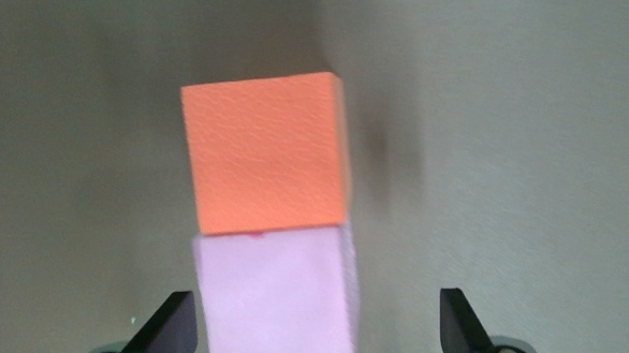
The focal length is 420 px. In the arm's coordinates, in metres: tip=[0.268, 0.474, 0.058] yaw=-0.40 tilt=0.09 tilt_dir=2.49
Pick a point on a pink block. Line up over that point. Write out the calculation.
Pink block: at (275, 297)
Where the gripper would land: (319, 290)
Error right in the picture ≈ -0.019 m
Error up in the picture ≈ -0.002 m
Picture right, in the arm's axes = (cos(yaw), sin(yaw)) = (cos(-0.40), sin(-0.40)) = (0.921, -0.389)
Picture up, in the arm's axes = (-sin(yaw), cos(yaw)) = (0.389, 0.921)
Move = error right × picture right + error up × picture up = -0.019 × (0.921, -0.389) + (-0.002) × (0.389, 0.921) = (-0.018, 0.006) m
Target = tip + move = (0.268, 0.474) + (-0.018, 0.006) = (0.250, 0.480) m
Length of the move = √((-0.018)² + 0.006²) = 0.019 m
Lined up to begin with (within 0.02 m)? 0.019 < 0.02, so yes
